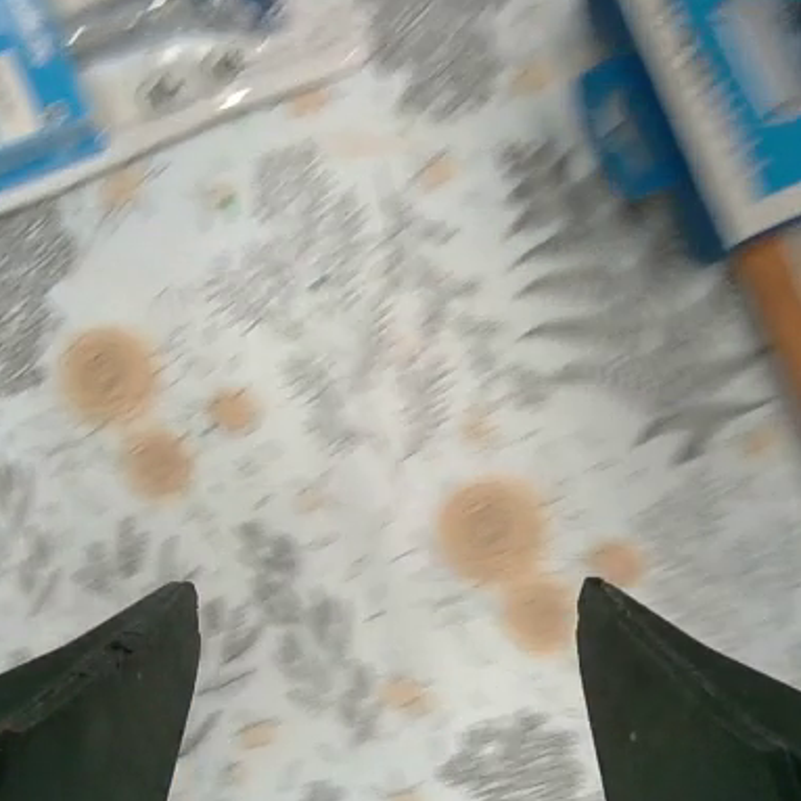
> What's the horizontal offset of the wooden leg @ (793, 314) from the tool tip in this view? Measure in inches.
right 6.3 inches
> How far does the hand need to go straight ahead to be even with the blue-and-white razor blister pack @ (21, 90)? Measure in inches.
9.4 inches
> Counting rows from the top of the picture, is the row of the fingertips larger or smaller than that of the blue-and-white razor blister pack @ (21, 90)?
larger
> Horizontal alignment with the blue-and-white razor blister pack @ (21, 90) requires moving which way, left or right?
left
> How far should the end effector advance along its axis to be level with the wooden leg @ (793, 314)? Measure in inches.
7.3 inches
